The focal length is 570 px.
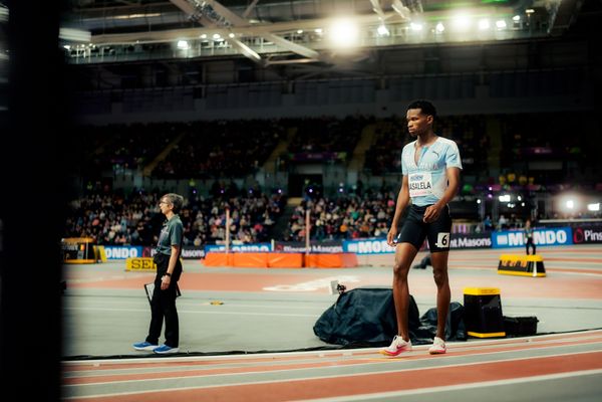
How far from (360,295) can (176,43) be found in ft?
95.8

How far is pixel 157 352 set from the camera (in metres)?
5.66

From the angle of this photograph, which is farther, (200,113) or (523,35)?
(200,113)

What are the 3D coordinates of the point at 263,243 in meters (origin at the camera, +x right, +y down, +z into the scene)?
(-1.79, 2.02, 27.12)

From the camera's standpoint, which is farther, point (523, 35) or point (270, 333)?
point (523, 35)

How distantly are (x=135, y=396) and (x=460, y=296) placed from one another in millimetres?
8244

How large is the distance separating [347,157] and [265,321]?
89.7ft

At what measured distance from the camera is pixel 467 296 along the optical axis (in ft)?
21.2

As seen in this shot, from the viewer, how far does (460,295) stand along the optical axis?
11.0 meters

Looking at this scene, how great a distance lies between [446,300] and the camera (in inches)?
207

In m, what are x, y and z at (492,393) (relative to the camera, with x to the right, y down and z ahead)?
(1.21, 1.22, 3.63)

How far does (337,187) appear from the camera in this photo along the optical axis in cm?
3306

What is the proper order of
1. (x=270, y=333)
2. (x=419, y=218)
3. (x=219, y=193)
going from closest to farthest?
(x=419, y=218)
(x=270, y=333)
(x=219, y=193)

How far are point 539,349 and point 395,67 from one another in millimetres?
35857

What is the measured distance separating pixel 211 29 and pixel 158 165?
1371 centimetres

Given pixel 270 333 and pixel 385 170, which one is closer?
pixel 270 333

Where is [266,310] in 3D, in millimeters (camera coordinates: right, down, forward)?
(-562, 1768, 9281)

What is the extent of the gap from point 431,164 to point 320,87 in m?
36.1

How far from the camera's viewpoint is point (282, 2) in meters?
29.0

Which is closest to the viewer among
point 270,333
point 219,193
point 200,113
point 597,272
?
point 270,333

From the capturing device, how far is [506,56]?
123 ft

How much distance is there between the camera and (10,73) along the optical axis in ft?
4.44

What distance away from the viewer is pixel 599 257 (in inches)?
794
